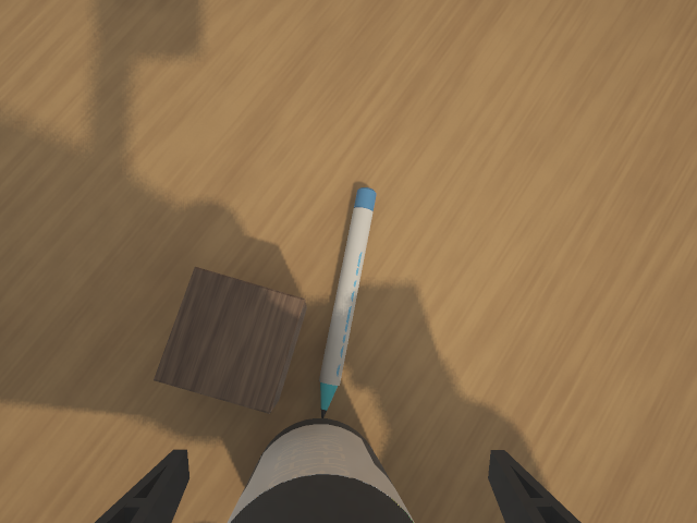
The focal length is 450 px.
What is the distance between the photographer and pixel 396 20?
216 millimetres

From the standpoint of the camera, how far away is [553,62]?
218 mm

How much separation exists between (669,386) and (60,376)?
25.0 cm

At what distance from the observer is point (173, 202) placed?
7.53 inches

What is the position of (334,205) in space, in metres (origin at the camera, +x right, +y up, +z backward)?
(-0.006, 0.025, -0.196)

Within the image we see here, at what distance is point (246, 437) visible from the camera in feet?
0.577

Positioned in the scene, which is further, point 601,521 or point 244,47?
point 244,47

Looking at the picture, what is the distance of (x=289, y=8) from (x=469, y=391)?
0.632ft

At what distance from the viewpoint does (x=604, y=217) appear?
0.205 meters

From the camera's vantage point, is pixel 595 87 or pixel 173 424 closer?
pixel 173 424

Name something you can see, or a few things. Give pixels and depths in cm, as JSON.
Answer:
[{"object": "pen", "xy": [346, 296], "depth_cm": 18.1}, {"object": "block", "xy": [232, 340], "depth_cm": 14.5}]

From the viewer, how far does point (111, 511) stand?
0.119m

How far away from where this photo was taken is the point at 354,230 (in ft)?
0.612

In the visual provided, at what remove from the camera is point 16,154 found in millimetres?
190

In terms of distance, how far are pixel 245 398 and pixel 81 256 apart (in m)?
0.099

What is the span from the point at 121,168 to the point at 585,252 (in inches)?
8.13

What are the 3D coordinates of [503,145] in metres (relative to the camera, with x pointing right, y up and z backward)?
(0.072, 0.054, -0.208)

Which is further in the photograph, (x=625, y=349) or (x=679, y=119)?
(x=679, y=119)
